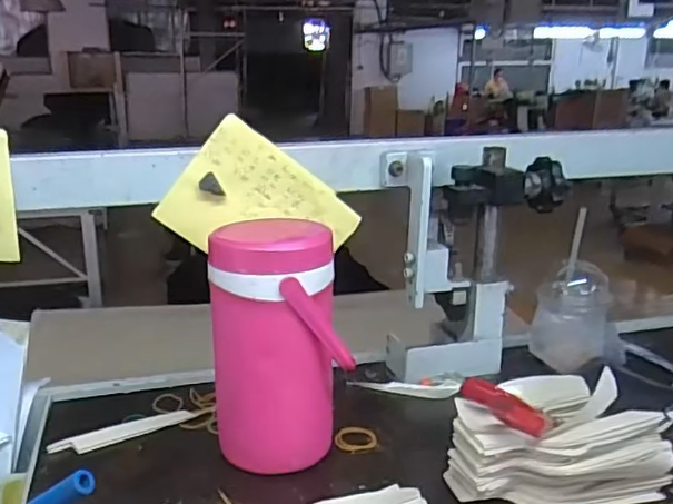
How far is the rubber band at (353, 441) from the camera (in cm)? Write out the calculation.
Endpoints: (334, 439), (377, 439)
Real size ≈ 4.6 cm
Size in the image = 377 - 334 = 43 px
Focal length ≈ 650 px
Distance from the camera = focal length × real size / size in the image = 650 × 4.6 / 43 = 69.5 cm
